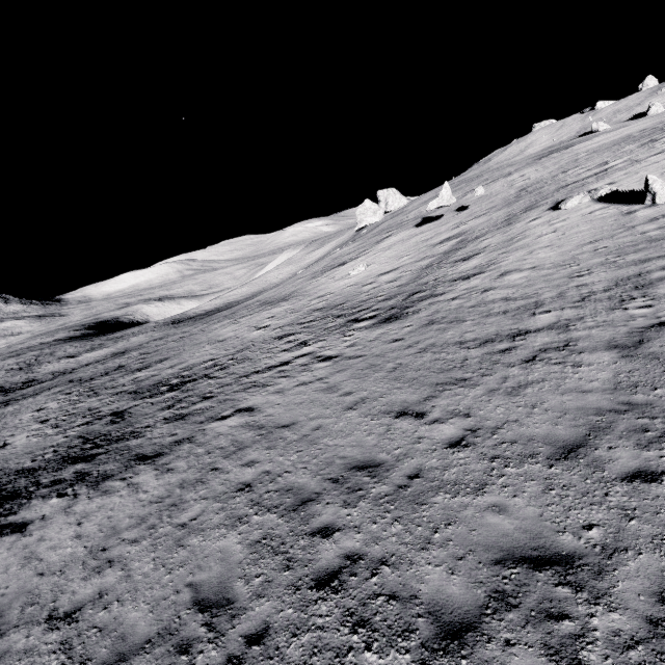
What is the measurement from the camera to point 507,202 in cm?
3020

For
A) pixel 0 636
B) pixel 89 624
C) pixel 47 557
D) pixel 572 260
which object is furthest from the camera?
pixel 572 260

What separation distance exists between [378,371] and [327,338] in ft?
22.1

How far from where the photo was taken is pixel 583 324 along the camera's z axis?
421 inches

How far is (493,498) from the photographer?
20.6ft

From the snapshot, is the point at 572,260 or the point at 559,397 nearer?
the point at 559,397

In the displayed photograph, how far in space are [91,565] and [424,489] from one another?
8440mm

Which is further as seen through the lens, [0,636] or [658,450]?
[0,636]

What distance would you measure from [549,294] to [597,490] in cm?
999

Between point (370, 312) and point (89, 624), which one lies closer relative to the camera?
point (89, 624)

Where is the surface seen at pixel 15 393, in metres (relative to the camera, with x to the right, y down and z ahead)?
(-41.08, 7.87, 43.03)

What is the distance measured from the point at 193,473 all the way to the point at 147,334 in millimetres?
62883

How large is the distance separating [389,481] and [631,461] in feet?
14.8

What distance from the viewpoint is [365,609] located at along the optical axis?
5.22 meters

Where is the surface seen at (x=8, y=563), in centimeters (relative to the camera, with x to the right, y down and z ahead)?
(-922, 658, 947)

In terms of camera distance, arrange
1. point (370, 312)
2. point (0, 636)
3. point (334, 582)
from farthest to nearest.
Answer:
point (370, 312) > point (0, 636) > point (334, 582)

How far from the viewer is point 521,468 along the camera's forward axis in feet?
21.9

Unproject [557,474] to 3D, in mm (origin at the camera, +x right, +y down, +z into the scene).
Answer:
(4236, 2671, 6262)

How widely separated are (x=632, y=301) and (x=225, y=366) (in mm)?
20313

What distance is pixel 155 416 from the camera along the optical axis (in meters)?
17.4

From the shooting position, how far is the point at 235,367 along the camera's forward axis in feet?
68.4

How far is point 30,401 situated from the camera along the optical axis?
32312mm

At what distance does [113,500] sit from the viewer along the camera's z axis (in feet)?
35.9
